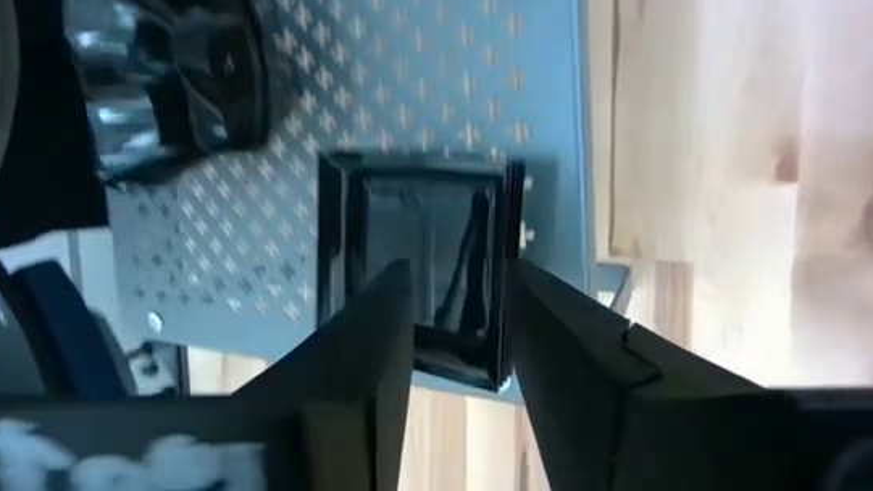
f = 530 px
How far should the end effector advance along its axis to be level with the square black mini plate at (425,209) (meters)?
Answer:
0.059
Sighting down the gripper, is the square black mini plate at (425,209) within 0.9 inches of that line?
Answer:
yes
